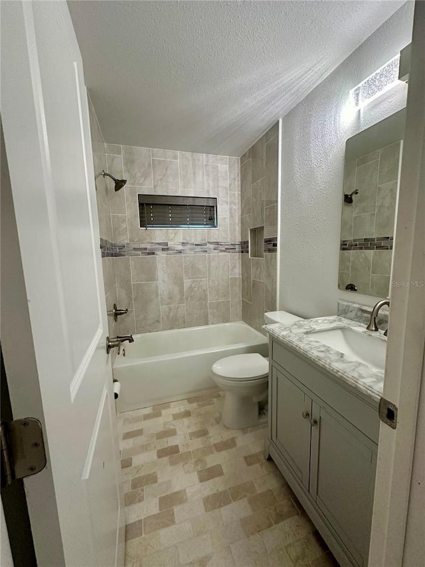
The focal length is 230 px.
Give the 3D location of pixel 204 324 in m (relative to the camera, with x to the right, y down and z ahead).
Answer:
(-0.10, 0.52, 2.87)

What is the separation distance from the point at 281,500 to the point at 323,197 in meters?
1.82

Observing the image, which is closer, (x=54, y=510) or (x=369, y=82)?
(x=54, y=510)

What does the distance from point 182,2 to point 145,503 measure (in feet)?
8.03

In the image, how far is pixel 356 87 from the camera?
1262mm

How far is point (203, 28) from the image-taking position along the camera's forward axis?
3.67 feet

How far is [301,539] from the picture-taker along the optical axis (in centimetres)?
106

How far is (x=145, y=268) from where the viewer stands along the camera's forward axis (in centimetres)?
257

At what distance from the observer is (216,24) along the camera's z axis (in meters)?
1.10

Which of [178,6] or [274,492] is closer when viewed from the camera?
[178,6]

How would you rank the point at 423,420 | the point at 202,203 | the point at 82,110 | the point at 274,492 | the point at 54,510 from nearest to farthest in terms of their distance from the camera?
1. the point at 54,510
2. the point at 423,420
3. the point at 82,110
4. the point at 274,492
5. the point at 202,203

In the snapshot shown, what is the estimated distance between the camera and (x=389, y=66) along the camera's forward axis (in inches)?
43.4

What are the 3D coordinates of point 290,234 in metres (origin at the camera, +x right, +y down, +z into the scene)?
(0.66, -0.41, 1.91)

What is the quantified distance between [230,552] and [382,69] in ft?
7.89

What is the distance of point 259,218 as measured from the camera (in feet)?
7.79

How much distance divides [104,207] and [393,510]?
233cm

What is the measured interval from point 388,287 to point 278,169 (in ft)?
4.46

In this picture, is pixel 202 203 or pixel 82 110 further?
pixel 202 203

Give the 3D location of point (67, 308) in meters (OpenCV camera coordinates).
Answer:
(-0.30, 0.05, 0.47)

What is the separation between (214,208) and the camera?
9.00ft

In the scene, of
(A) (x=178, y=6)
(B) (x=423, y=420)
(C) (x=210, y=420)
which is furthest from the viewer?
(C) (x=210, y=420)

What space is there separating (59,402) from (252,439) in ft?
5.34

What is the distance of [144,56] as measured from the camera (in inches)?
50.1
